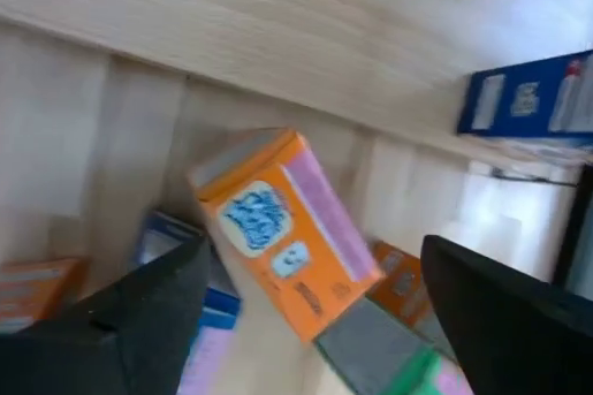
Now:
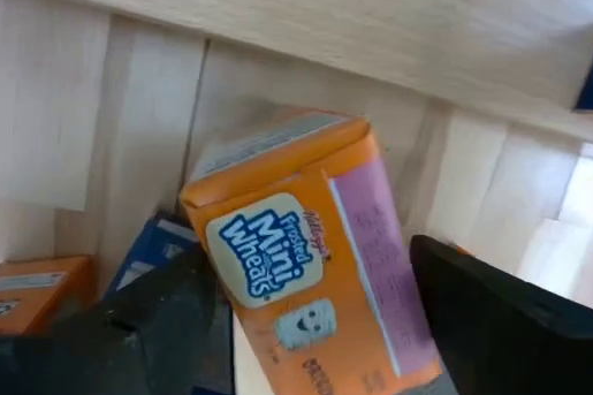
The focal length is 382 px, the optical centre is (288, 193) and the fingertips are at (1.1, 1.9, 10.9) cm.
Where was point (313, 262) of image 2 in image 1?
[285, 219]
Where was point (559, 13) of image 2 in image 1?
[438, 69]
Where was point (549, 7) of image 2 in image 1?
[433, 64]
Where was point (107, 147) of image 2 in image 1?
[101, 164]
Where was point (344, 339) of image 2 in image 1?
[315, 263]
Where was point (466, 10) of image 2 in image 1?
[379, 66]
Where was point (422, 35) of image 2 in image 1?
[348, 80]
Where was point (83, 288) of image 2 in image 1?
[76, 286]
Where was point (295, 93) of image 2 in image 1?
[256, 122]
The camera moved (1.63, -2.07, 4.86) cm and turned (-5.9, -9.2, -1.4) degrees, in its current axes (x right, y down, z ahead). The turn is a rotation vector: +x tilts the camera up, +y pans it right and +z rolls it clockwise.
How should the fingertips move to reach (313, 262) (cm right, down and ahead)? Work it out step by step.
In image 1: (285, 219)
Lens distortion: small
Corrected for the turn = (285, 219) rotated by (5.9, 9.2, 1.4) degrees = (347, 180)
Disparity in y = 180 - 262 = -82 px
Pixels from centre = 180 - 193 = -13 px
Depth = (focal length * move down - pixels from centre * move ahead) / disparity = (382 * (-2.07) - (-13) * 4.86) / (-82) = (-790.74 - (-63.18)) / (-82) = -727.56 / (-82) = 8.9 cm
Right of the camera = (x - centre x) * depth / focal length = (313 - 288) * 8.9 / 382 = 0.6 cm
Down from the camera = (y - centre y) * depth / focal length = (262 - 193) * 8.9 / 382 = 1.6 cm
From the fingertips = (right, down, depth) - fingertips = (0.6, 1.6, 8.9) - (1.1, 1.9, 10.9) = (-0.5, -0.3, -2.0) cm
Would the fingertips close on that exact spot? yes
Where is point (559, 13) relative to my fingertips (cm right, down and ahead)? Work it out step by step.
In image 1: (438, 69)
Lens distortion: small, but the parallax is too slight for a reliable depth
Depth by eye ~ 16.2 cm
Right of the camera ~ 11.6 cm
Down from the camera ~ -7.8 cm
From the fingertips = (right, down, depth) - fingertips = (11.6, -7.8, 16.2) - (1.1, 1.9, 10.9) = (10.5, -9.7, 5.3) cm
Would the fingertips close on that exact spot? no
